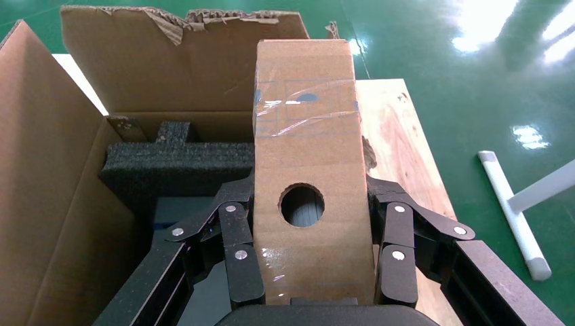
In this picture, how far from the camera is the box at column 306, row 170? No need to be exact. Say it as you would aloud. One hundred twenty-eight millimetres.
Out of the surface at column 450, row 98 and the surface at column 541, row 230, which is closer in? The surface at column 541, row 230.
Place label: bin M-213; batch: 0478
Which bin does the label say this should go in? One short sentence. It should go in bin M-213.
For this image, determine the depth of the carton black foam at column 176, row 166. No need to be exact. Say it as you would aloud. Three hundred seventy-seven millimetres.
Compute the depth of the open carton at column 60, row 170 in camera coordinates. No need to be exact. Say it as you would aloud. Three hundred seventeen millimetres.
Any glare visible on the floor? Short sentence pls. Yes, there are bright light reflections on the shiny green floor at the upper right.
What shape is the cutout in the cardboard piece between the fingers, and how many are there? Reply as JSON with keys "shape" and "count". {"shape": "round", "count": 1}
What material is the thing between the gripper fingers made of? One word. Cardboard
